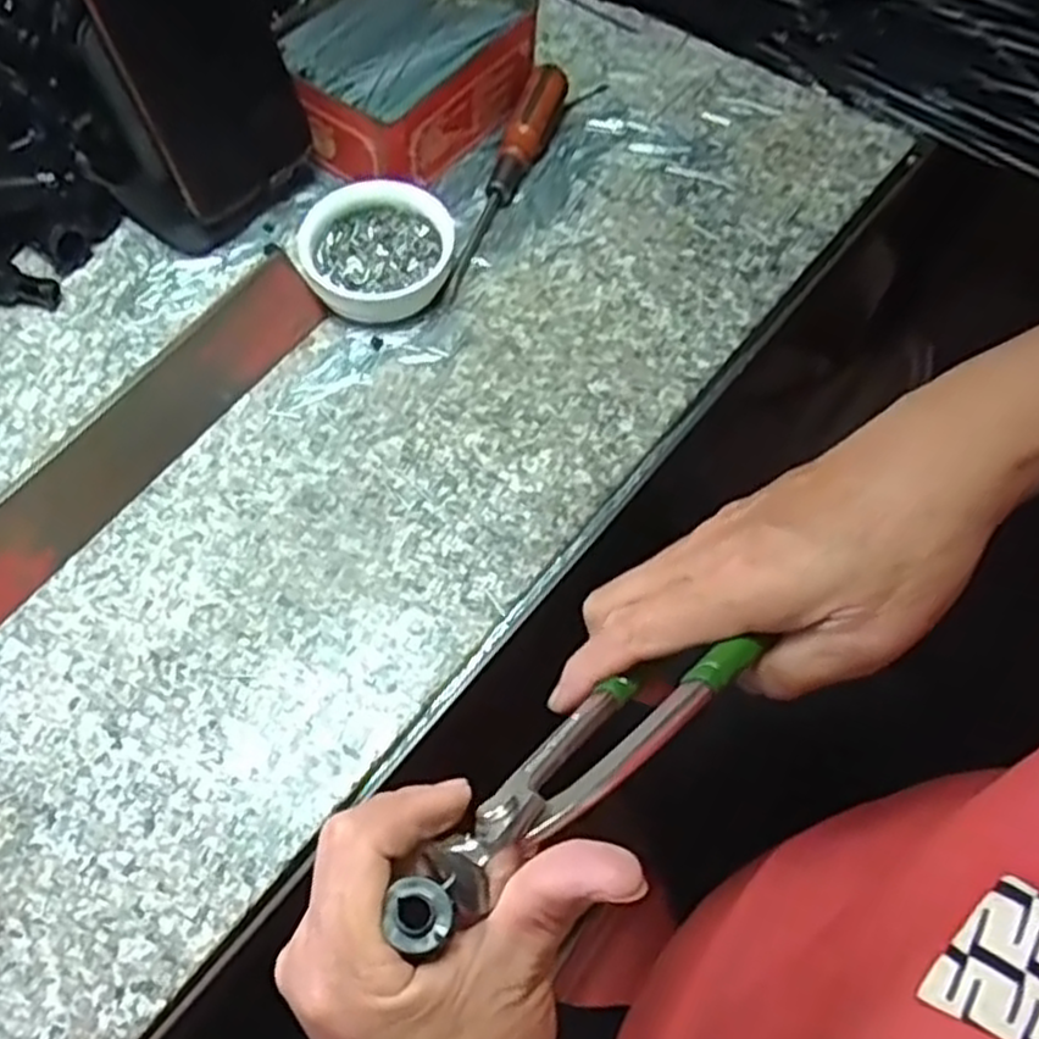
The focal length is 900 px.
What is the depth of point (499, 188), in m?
0.441
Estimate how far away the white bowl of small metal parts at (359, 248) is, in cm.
43.3
